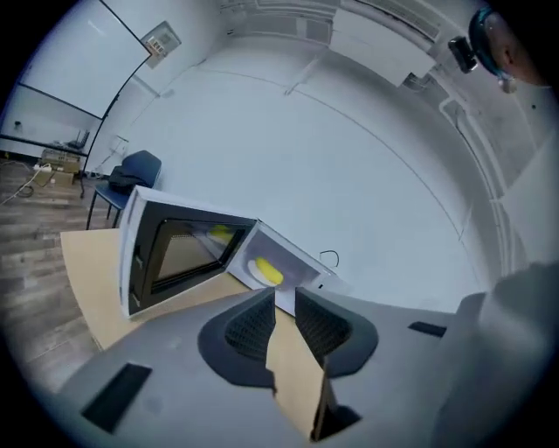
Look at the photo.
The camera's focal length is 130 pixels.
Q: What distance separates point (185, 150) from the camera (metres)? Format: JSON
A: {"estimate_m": 0.978}
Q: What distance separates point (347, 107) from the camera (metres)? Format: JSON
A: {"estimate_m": 0.887}
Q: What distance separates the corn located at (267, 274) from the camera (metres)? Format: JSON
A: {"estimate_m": 0.466}
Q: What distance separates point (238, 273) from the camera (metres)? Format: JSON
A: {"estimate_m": 0.449}
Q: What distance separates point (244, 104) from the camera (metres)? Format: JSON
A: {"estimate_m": 0.934}
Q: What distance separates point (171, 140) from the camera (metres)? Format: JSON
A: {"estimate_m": 0.982}
